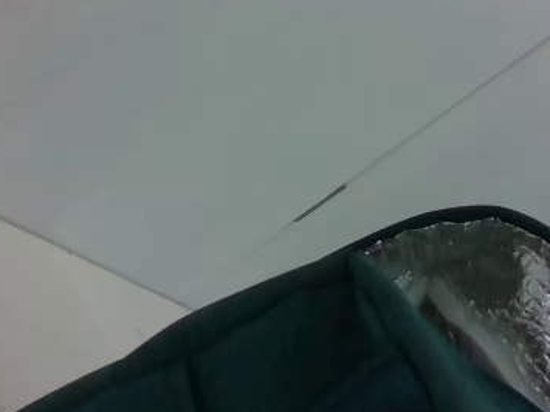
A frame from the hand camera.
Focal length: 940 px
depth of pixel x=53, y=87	0.447m
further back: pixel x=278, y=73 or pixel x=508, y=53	Pixel x=508, y=53
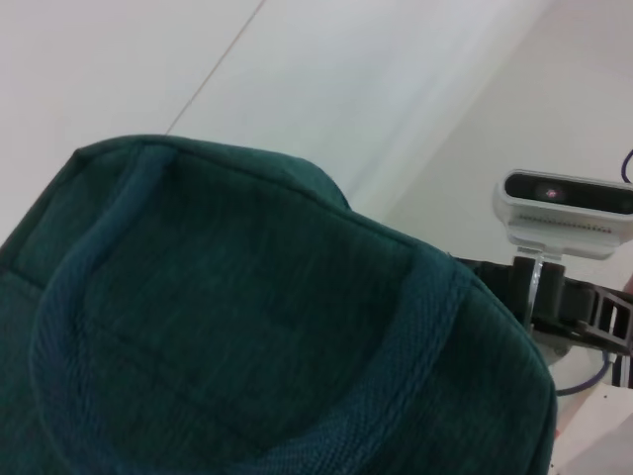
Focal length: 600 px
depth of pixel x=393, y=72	1.006m
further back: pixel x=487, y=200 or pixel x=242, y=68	Pixel x=487, y=200
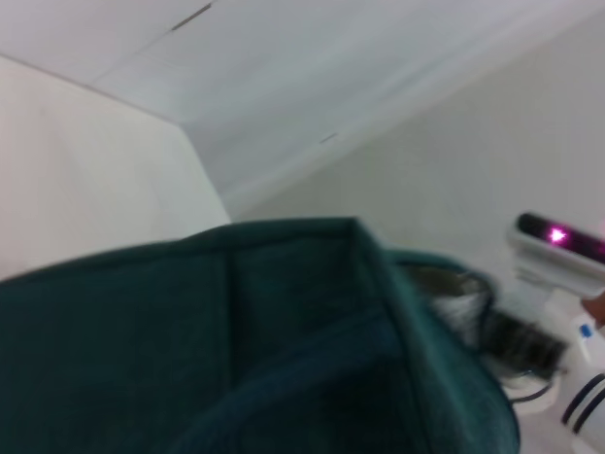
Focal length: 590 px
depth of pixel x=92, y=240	0.465m
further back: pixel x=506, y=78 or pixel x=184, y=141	Pixel x=506, y=78
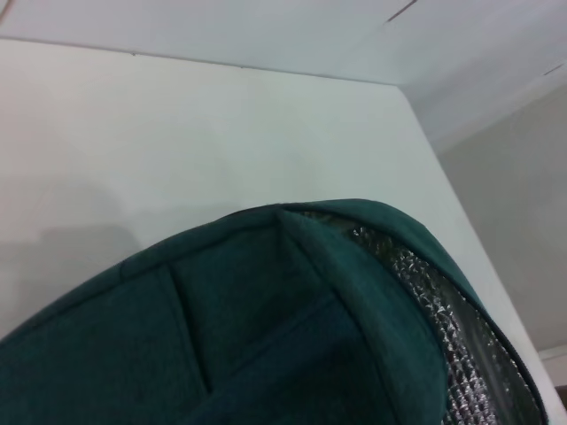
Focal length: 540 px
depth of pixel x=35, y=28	0.374m
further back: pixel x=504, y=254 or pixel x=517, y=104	Pixel x=504, y=254
